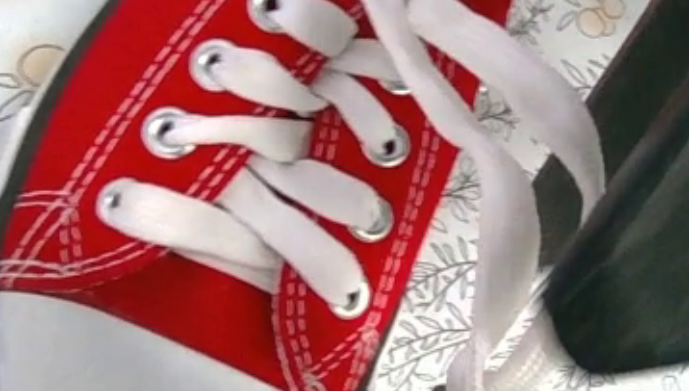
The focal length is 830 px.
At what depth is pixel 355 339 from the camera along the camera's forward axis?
17.3cm

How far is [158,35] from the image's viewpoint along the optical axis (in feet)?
0.573

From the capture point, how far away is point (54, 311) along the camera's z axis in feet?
0.532

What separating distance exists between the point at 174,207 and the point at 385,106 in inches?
1.86

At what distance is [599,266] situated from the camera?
0.272ft

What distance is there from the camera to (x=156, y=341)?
0.163 m

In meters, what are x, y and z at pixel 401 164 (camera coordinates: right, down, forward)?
(0.013, -0.006, 0.178)

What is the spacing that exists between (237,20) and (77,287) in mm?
59

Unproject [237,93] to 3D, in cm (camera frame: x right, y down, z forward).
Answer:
(-1.9, -1.9, 16.9)

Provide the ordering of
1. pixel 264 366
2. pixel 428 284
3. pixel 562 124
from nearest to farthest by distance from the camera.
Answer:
pixel 562 124, pixel 264 366, pixel 428 284

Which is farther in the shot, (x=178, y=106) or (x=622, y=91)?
(x=178, y=106)

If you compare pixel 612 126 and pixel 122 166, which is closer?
pixel 612 126

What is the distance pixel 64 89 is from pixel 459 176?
0.334 ft

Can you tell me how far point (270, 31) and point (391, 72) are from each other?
25mm

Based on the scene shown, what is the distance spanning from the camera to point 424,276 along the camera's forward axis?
224 mm

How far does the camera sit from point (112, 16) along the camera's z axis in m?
0.185

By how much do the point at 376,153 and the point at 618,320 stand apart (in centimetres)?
9.7

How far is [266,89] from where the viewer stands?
16.9 cm

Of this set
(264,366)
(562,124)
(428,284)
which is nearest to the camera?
(562,124)

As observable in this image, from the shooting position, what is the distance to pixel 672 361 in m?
0.083

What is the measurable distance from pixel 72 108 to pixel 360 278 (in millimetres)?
65

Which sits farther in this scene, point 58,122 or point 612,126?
point 58,122

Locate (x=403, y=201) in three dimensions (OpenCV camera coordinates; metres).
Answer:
(0.013, 0.001, 0.178)
